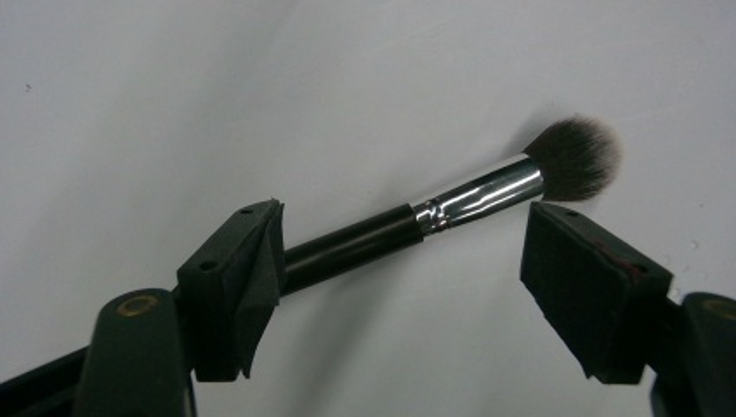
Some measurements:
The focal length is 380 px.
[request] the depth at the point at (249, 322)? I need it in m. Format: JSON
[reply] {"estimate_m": 0.077}
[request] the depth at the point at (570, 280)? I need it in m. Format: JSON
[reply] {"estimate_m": 0.081}
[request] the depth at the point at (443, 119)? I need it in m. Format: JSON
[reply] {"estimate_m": 0.159}
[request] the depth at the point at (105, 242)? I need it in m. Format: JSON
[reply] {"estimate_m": 0.149}
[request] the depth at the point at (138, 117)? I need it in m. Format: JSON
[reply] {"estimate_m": 0.150}
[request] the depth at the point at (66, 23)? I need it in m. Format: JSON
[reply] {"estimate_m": 0.148}
